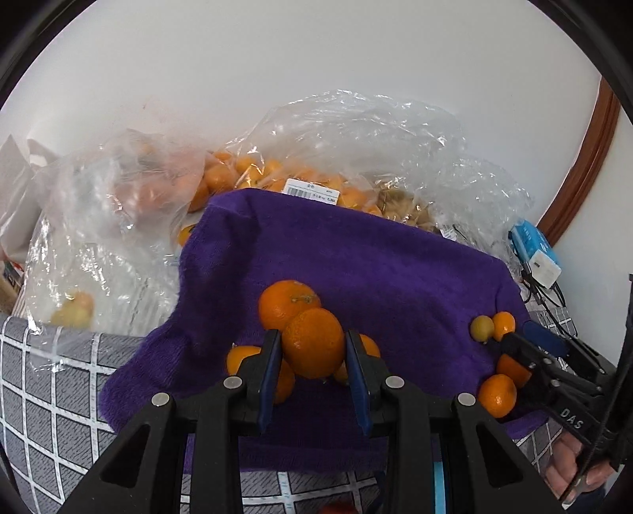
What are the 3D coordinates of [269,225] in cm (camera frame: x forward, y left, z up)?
(21.1, 3.8, 4.2)

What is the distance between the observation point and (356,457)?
3.64 inches

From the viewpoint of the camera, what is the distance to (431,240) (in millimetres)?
233

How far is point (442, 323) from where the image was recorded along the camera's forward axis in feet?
0.648

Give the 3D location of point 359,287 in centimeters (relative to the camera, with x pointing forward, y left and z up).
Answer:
(20.4, -4.0, -1.3)

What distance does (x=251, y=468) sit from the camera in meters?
0.083

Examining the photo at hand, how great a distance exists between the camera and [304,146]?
0.822 feet

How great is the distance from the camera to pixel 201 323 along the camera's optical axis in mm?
124

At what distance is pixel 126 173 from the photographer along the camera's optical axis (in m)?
0.151

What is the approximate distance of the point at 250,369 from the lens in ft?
0.261

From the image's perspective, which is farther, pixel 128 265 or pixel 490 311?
pixel 490 311

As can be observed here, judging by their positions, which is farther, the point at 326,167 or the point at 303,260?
the point at 326,167

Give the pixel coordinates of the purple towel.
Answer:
(356, 257)

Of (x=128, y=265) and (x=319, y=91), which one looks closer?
(x=128, y=265)

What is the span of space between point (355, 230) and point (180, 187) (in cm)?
16.3

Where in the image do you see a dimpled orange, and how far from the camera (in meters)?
[313,342], 0.100 meters

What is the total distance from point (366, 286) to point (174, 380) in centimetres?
16.3

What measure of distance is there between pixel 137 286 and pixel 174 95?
0.820 feet

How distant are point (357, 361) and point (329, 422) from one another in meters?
0.071
